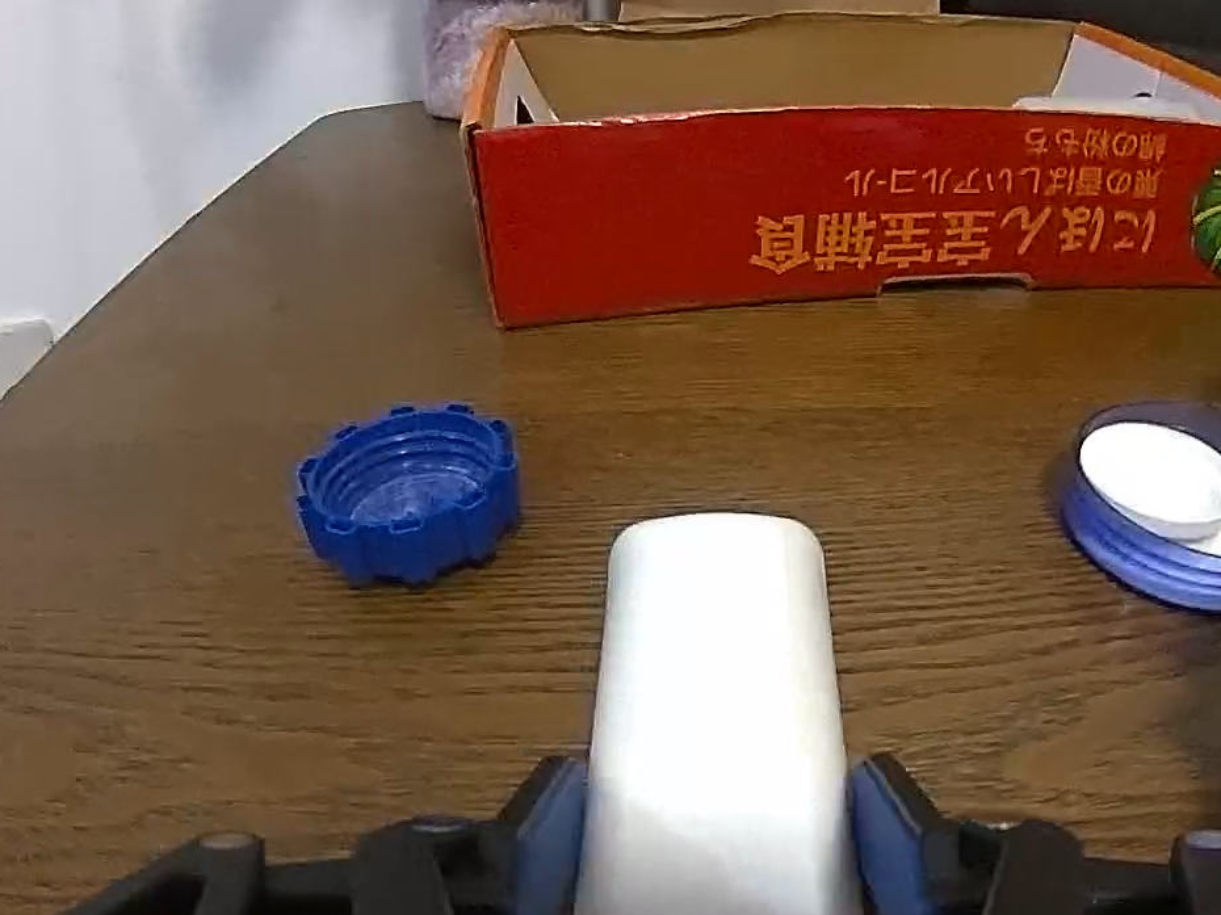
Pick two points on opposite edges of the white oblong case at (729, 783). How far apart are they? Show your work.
Actual size ≈ 3.9 cm
Edge pixels: (588, 783), (847, 783)
Size in the image = 847 − 588 = 259 px
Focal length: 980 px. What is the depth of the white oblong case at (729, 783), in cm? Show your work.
Depth = focal length × actual size / size in the image = 980 × 3.9 / 259 = 14.8 cm
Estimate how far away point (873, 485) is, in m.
0.247
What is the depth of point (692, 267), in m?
0.313
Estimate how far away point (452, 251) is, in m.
0.381
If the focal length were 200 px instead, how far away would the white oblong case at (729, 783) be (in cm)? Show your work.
Depth = focal length × actual size / size in the image = 200 × 3.9 / 259 = 3.0 cm
